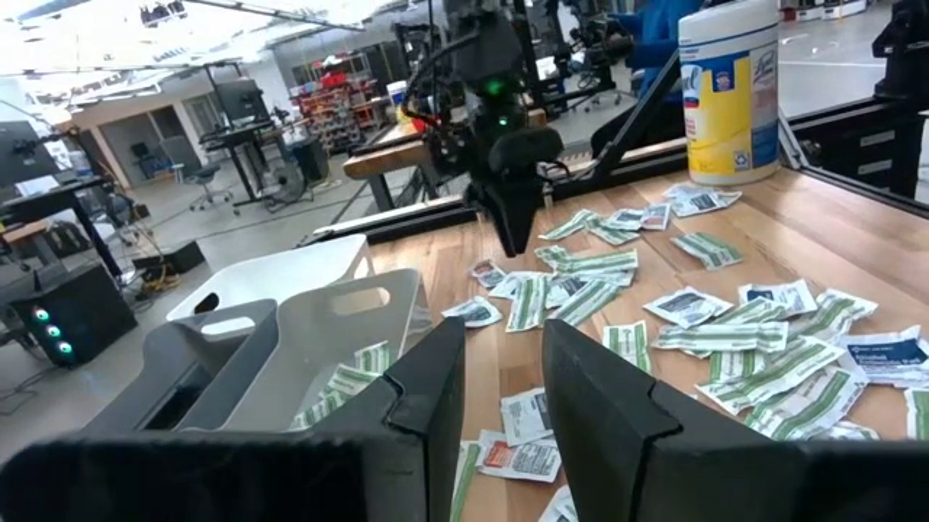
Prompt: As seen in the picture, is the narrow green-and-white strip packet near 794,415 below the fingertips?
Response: Yes.

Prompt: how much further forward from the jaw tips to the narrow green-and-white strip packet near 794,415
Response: ~5.4 inches.

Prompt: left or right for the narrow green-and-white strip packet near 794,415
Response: Right.

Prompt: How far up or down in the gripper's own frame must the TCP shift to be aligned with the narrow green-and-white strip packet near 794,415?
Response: Down 4.9 inches.

